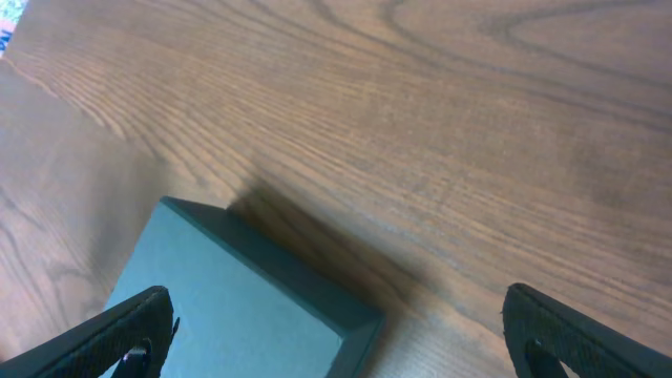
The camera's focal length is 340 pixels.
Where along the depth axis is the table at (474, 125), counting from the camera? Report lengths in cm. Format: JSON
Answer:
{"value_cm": 28}
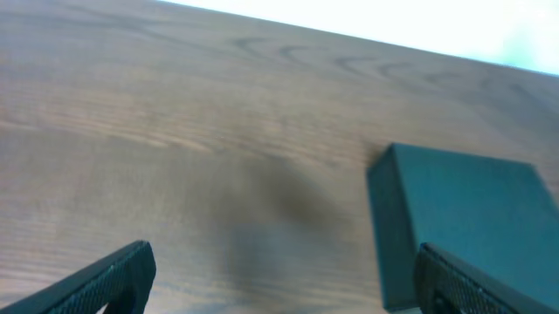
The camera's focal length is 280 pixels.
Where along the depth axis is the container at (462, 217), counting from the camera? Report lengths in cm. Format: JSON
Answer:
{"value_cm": 30}
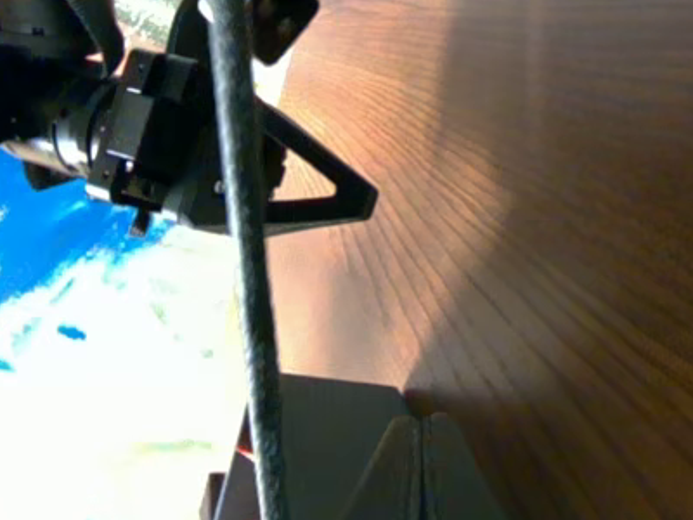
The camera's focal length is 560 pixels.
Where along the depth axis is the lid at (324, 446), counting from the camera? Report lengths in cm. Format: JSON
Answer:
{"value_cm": 25}
